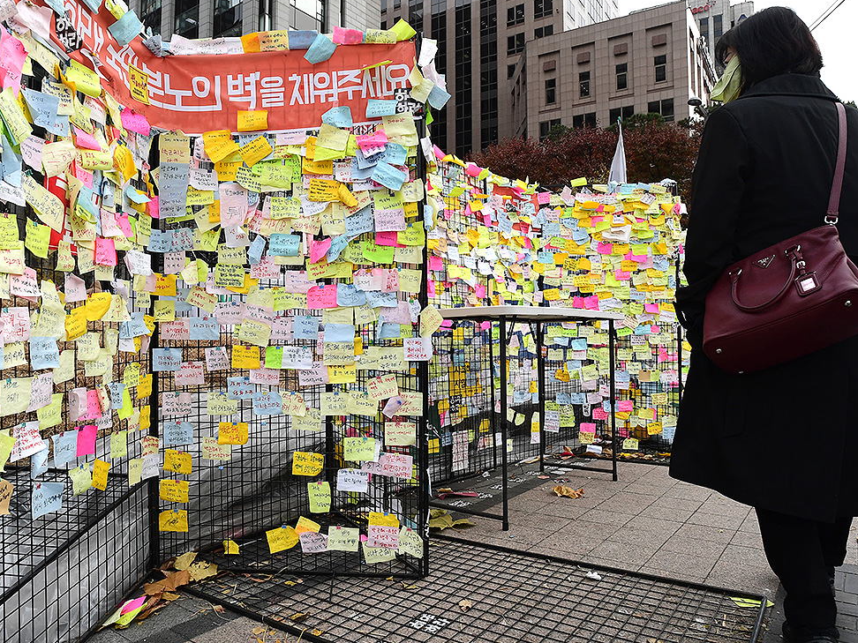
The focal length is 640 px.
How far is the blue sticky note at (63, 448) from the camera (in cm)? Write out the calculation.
Opposite edges: (63, 432), (63, 467)
Real size ≈ 13.9 cm
Size in the image = 467 − 432 = 35 px
Depth = focal length × real size / size in the image = 640 × 13.9 / 35 = 254.2 cm
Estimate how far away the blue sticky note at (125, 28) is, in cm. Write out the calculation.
Opposite edges: (114, 38), (138, 18)
Real size ≈ 15.3 cm
Size in the image = √((138 − 114)² + (38 − 18)²) = 31 px
Depth = focal length × real size / size in the image = 640 × 15.3 / 31 = 315.9 cm
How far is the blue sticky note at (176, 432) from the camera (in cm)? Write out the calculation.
Opposite edges: (163, 434), (193, 434)
Real size ≈ 16.2 cm
Size in the image = 193 − 163 = 30 px
Depth = focal length × real size / size in the image = 640 × 16.2 / 30 = 345.6 cm
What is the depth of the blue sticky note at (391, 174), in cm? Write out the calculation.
Opposite edges: (374, 168), (402, 184)
Real size ≈ 16.2 cm
Size in the image = √((402 − 374)² + (184 − 168)²) = 32 px
Depth = focal length × real size / size in the image = 640 × 16.2 / 32 = 324.0 cm
